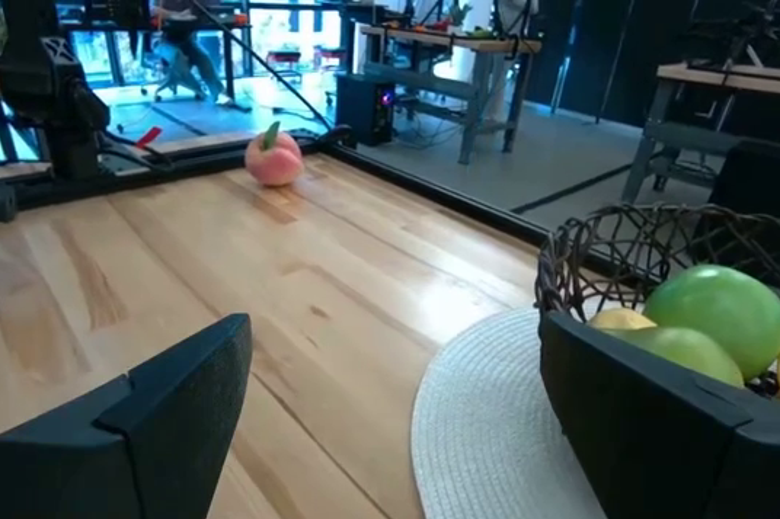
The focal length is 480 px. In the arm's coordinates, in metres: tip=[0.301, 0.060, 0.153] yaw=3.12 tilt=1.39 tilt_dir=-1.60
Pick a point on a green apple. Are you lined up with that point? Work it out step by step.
Green apple: pixel (710, 300)
Where the gripper would land if lowered vertically: below the image
Error right in the image ≈ 0.220 m
Error up in the image ≈ 0.168 m
Image right, in the arm's axes = (cos(yaw), sin(yaw)) = (cos(3.12), sin(3.12)) = (-1.000, 0.022)
Image up, in the arm's axes = (-sin(yaw), cos(yaw)) = (-0.022, -1.000)
Move = error right × image right + error up × image up = 0.220 × (-1.000, 0.022) + 0.168 × (-0.022, -1.000) = (-0.224, -0.163) m
Target = tip + move = (0.301, 0.060) + (-0.224, -0.163) = (0.077, -0.103) m
Length of the move = √((-0.224)² + (-0.163)²) = 0.277 m
Lined up (within 0.02 m)? 0.277 ≥ 0.02, so no
